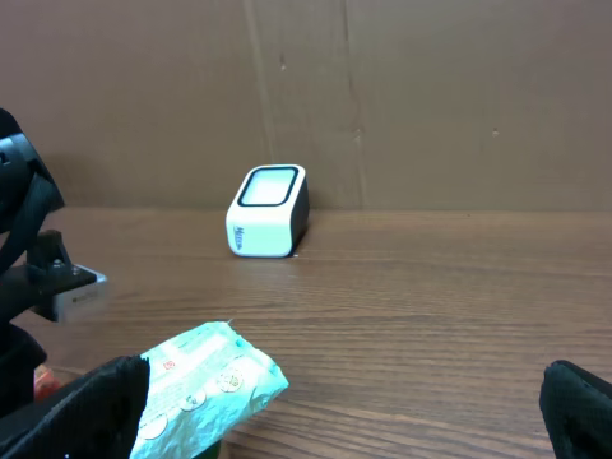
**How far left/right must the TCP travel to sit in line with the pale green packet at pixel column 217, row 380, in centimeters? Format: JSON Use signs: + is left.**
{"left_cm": 6.8}

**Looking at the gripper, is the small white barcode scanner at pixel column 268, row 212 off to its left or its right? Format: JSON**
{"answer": "left"}

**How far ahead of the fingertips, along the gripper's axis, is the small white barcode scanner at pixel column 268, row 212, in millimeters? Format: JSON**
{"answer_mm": 410}

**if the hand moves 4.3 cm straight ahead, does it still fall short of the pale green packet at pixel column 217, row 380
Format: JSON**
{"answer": true}

